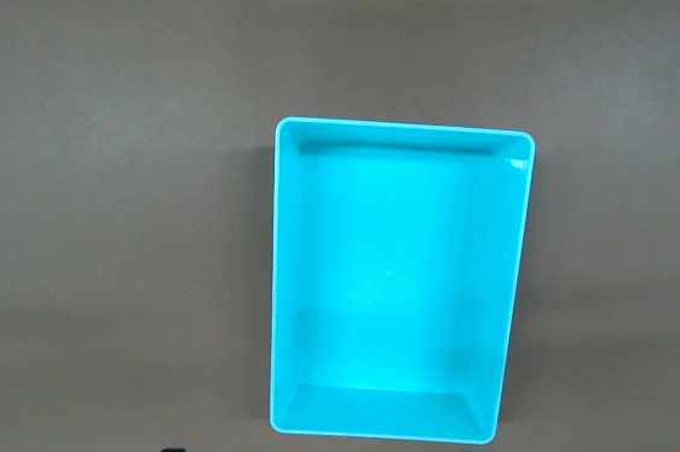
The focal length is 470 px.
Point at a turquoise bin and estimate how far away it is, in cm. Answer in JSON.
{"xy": [398, 218], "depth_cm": 53.4}
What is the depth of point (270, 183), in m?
0.530
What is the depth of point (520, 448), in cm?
59.5
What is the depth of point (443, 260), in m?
0.543
